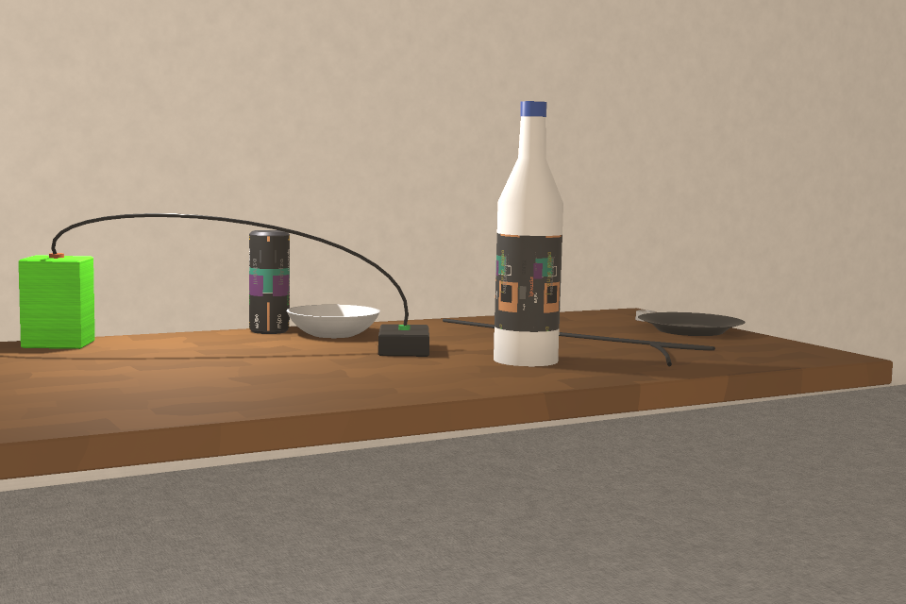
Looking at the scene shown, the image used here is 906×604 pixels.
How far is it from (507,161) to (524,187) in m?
2.939

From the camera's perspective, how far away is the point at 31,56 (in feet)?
10.881

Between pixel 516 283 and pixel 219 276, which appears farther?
pixel 219 276

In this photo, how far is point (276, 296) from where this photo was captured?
1.464 metres

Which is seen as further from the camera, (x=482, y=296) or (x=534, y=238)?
(x=482, y=296)

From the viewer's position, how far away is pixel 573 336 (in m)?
1.499

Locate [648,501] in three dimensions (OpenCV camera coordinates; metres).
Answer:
(0.608, 0.620, 3.471)

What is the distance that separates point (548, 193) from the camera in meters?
1.268

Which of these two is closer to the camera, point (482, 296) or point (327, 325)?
point (327, 325)

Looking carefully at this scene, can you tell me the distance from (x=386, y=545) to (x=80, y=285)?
6.089 feet

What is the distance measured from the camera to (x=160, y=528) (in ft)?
10.253

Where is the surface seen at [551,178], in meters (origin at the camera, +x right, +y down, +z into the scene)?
(0.113, -0.141, 1.280)

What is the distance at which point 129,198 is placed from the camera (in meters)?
3.508

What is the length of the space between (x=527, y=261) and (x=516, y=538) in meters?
1.970

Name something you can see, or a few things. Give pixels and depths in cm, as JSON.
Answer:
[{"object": "bowl", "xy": [333, 324], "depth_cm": 142.0}, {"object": "bottle", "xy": [528, 252], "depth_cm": 126.6}]

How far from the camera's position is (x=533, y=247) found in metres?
1.265

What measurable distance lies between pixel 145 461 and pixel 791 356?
2.674 ft

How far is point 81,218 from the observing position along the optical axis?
3.444 metres
